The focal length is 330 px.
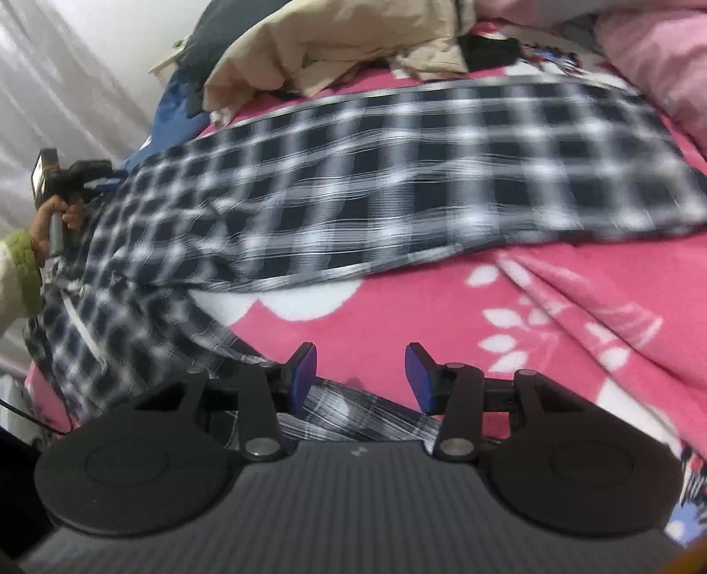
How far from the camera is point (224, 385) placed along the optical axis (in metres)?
0.081

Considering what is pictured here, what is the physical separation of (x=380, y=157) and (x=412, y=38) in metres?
0.206

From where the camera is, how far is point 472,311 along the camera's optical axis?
17.4 centimetres

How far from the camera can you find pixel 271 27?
27.3 centimetres

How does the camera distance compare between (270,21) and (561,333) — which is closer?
(561,333)

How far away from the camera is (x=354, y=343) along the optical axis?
19.0 centimetres

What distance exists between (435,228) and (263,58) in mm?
313

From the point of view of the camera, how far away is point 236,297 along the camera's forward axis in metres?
0.241

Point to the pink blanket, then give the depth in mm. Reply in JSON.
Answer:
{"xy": [442, 318], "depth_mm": 178}

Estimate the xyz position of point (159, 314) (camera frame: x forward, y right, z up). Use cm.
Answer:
(26.7, -18.8, -1.9)

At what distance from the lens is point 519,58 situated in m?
0.299

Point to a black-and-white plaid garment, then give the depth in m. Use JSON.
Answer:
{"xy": [398, 177], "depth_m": 0.244}

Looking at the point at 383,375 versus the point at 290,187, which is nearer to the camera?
the point at 383,375

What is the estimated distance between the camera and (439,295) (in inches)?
7.30

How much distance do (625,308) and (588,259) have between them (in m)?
0.039

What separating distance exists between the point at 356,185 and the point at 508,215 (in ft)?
0.402

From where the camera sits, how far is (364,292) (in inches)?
8.05

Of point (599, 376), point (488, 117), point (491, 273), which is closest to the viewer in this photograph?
point (599, 376)

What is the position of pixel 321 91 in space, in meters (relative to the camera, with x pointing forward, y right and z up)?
(0.381, -0.052, 0.271)
